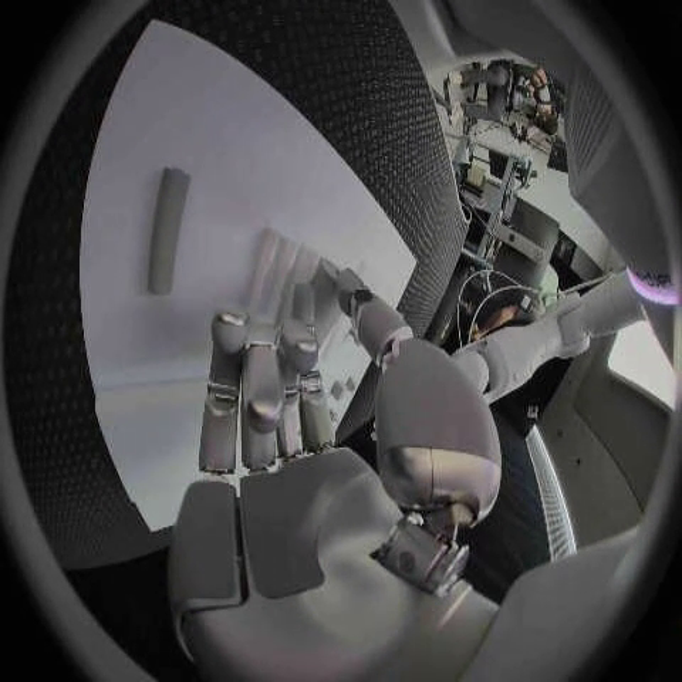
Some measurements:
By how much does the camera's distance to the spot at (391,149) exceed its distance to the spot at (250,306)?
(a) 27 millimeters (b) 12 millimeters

a

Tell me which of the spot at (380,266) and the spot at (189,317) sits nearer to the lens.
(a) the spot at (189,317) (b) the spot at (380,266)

a

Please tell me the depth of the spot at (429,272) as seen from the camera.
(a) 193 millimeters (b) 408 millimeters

b

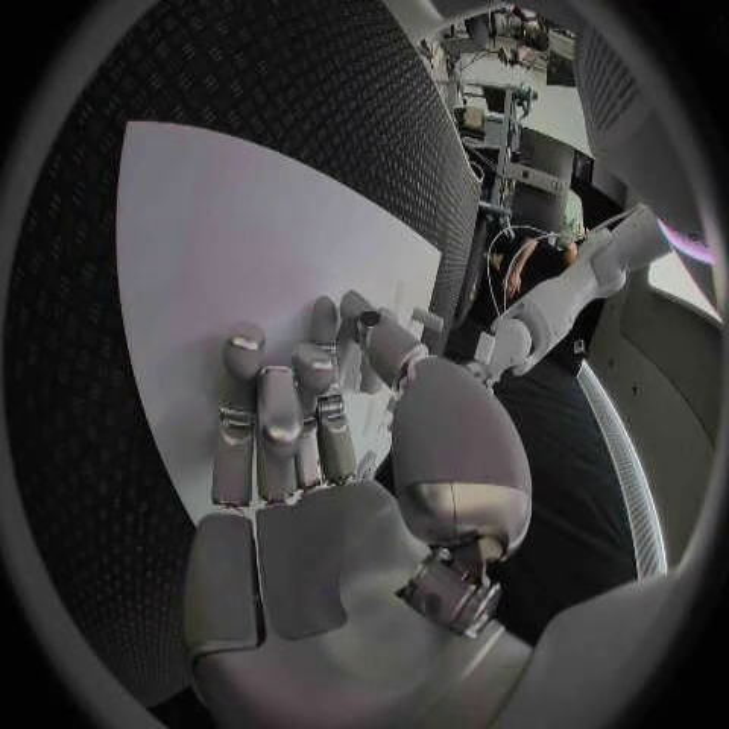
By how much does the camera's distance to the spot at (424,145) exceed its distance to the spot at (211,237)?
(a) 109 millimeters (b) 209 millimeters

a

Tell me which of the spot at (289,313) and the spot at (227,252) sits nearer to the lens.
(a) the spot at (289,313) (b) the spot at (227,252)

b

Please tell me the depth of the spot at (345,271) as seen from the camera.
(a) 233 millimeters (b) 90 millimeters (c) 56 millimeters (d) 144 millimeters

d

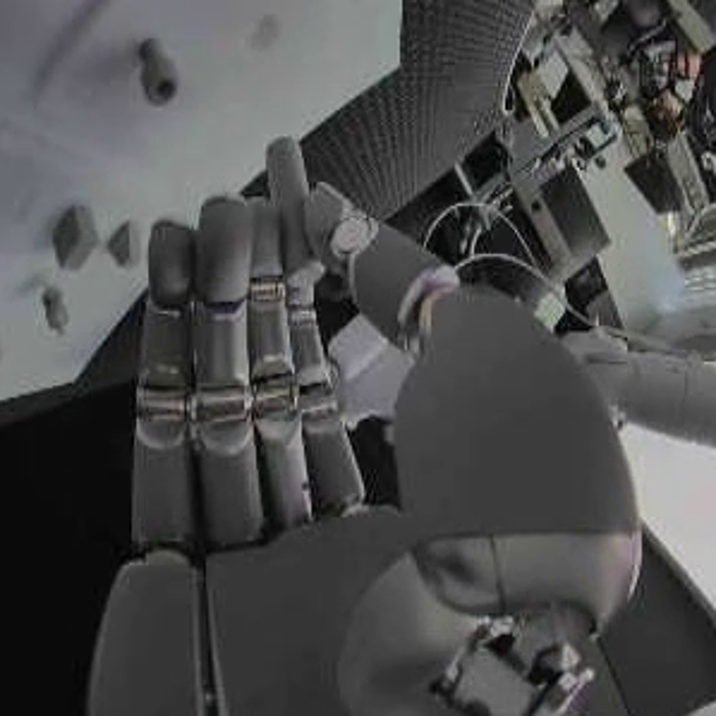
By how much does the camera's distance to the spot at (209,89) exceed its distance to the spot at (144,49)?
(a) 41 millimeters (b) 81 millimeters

a

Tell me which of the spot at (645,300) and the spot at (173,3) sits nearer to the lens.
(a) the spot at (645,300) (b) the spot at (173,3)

b

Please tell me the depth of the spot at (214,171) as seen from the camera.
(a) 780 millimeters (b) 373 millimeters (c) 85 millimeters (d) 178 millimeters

d

